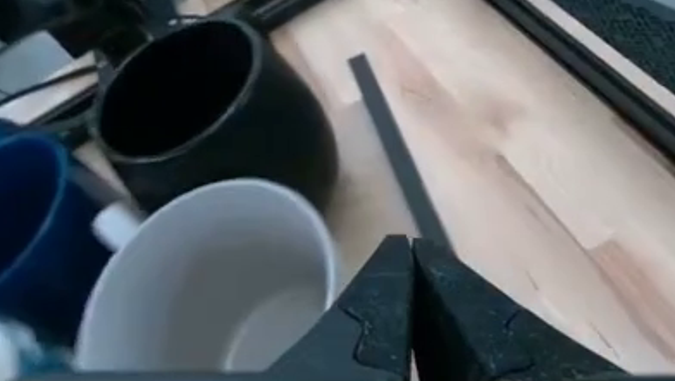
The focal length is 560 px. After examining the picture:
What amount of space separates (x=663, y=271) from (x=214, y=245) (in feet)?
1.028

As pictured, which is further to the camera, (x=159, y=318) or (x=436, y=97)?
(x=436, y=97)

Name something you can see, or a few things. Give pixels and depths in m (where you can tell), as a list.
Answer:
- thin dark strip (393, 162)
- black mug (205, 111)
- grey mug (222, 281): 0.251 m

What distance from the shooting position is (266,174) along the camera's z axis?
0.813 feet

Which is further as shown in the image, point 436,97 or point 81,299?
point 436,97

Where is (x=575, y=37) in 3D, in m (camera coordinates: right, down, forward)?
(0.224, -0.144, 0.506)

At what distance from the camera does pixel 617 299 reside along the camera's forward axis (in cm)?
38.1

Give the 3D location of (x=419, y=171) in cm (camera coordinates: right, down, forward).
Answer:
(7.3, -1.7, 49.4)

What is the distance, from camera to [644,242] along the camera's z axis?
0.394 metres

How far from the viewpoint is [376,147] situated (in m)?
0.526

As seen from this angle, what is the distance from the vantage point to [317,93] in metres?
0.590

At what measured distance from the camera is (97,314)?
21.4 centimetres

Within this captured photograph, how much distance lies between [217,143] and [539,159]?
31.6 centimetres

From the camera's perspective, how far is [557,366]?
0.058 meters

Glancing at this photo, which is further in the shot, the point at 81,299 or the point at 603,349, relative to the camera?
the point at 603,349

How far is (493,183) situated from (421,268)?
39.2 centimetres

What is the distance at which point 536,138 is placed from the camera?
0.469 meters

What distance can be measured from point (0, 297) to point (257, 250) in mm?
117
